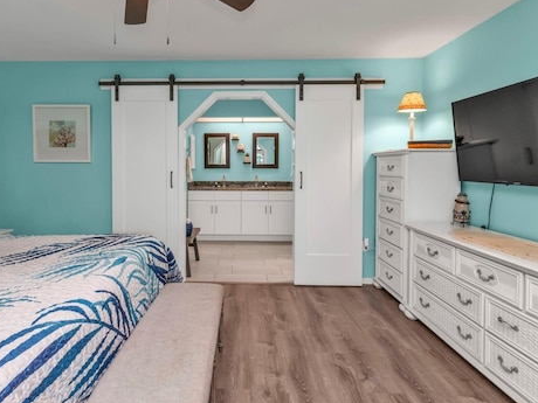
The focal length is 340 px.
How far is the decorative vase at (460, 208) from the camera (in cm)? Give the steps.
Edge pixels: (461, 192), (461, 224)
Physical size: about 25.6 cm
Size in the image = 224 - 192 = 32 px
Distance from the camera = focal length * physical size / size in the image = 340 * 25.6 / 32 = 272.0 cm
